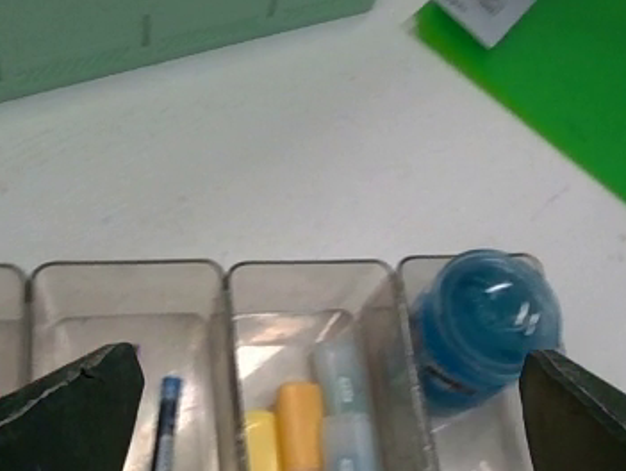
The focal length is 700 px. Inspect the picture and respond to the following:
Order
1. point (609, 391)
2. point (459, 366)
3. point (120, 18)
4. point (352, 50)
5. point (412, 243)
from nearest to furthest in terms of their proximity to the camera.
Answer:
point (609, 391) → point (459, 366) → point (120, 18) → point (412, 243) → point (352, 50)

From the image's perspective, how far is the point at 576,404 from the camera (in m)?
0.110

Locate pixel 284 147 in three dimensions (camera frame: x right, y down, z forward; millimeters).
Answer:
(-16, -51, 416)

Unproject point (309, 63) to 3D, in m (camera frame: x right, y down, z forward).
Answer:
(-0.002, -0.108, 0.450)

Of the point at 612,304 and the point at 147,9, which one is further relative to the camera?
the point at 612,304

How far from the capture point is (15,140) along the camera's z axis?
1.244 feet

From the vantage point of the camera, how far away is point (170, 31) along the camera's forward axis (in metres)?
0.405

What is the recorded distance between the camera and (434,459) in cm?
28.8

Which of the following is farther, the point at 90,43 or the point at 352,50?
the point at 352,50

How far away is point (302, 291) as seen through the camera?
34.6 cm

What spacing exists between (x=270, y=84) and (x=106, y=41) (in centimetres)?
9.8

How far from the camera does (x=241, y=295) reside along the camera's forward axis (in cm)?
33.7

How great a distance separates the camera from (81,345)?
337 mm

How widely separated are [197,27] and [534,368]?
1.086 ft

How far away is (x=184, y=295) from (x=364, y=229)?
119 millimetres

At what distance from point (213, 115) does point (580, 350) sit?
10.01 inches

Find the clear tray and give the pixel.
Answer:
(25, 279)

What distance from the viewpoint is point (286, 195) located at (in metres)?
0.401
